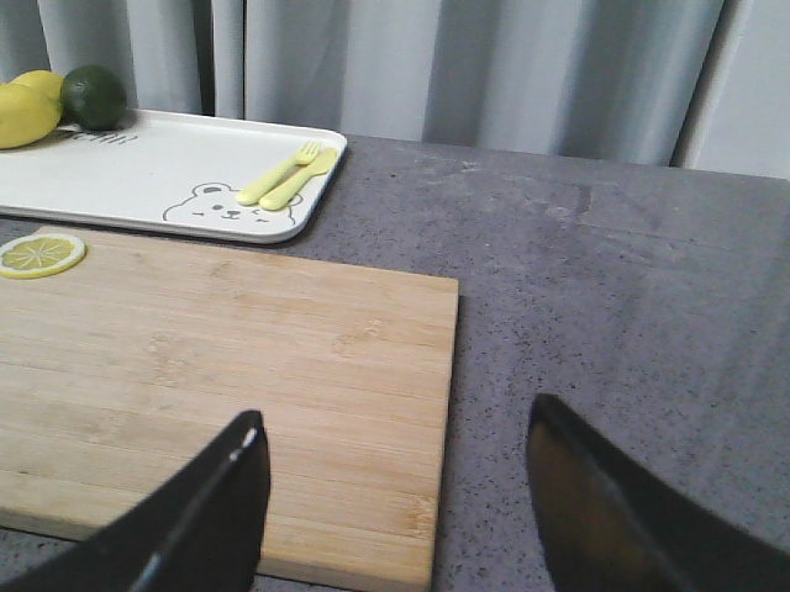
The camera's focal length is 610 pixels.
Which way, and how far, should the hand shift sideways to be centered on the wooden cutting board at 136,350? Report lengths in metres.
left 0.154 m

Find the distance between the wooden cutting board at 136,350 and the camera. Report lengths in metres.
0.358 m

